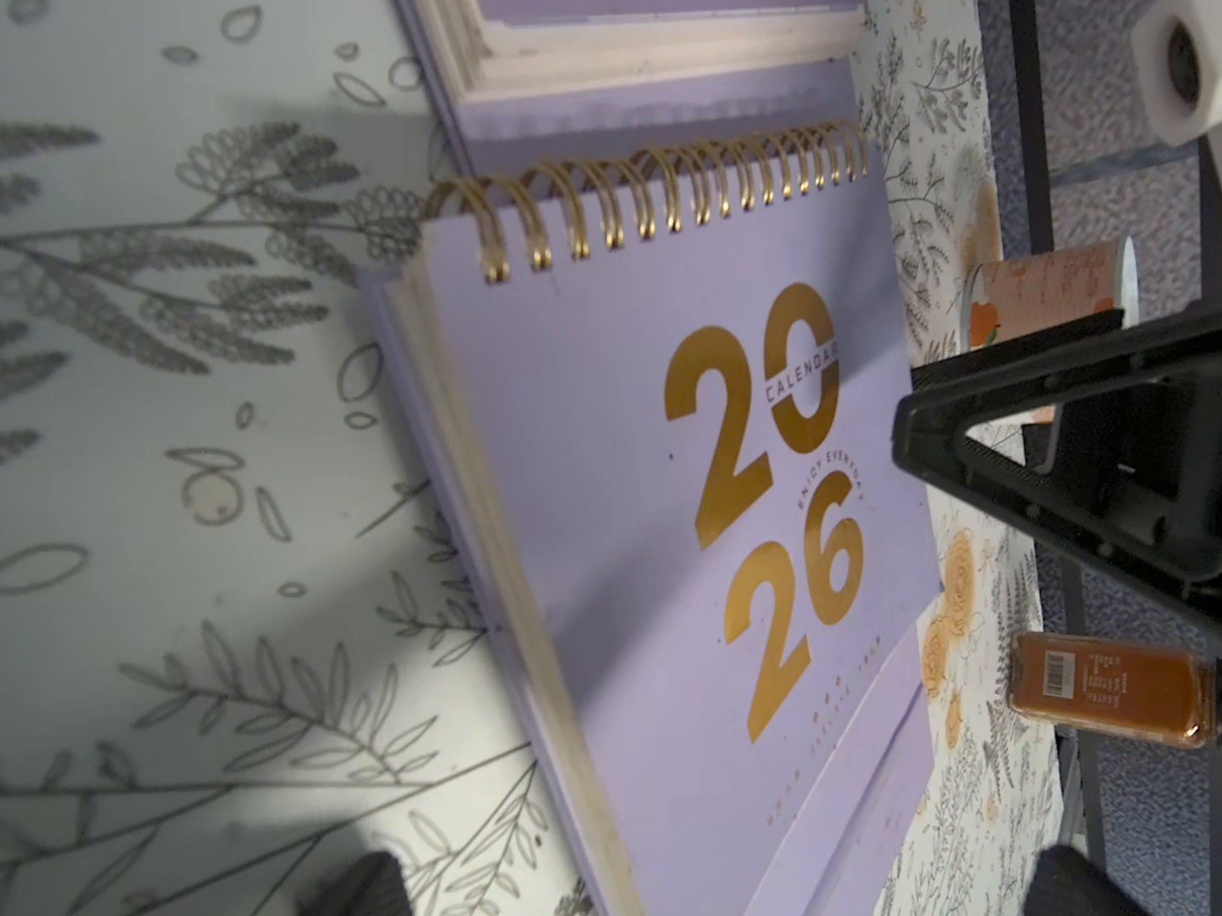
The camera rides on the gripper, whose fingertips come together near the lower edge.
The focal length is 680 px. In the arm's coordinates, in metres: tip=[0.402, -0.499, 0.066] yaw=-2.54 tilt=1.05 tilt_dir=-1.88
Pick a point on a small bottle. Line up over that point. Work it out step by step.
Small bottle: at (1134, 691)
Going straight down, the gripper lands at: (576, 832)
Gap right in the picture: about 0.326 m
Gap up in the picture: about -0.022 m, ignoring height (the point only appears above the landing spot because of the viewpoint)
Picture right, in the arm's axes = (cos(yaw), sin(yaw)) = (cos(-2.54), sin(-2.54)) = (-0.824, -0.566)
Picture up, in the arm's axes = (-sin(yaw), cos(yaw)) = (0.566, -0.824)
Move = gap right * picture right + gap up * picture up = 0.326 * (-0.824, -0.566) + (-0.022) * (0.566, -0.824) = (-0.281, -0.166) m
Goal = tip + move = (0.402, -0.499) + (-0.281, -0.166) = (0.121, -0.665) m
Length of the move = sqrt((-0.281)^2 + (-0.166)^2) = 0.326 m
Lined up before the move (within 0.02 m)? 0.326 >= 0.02, so no
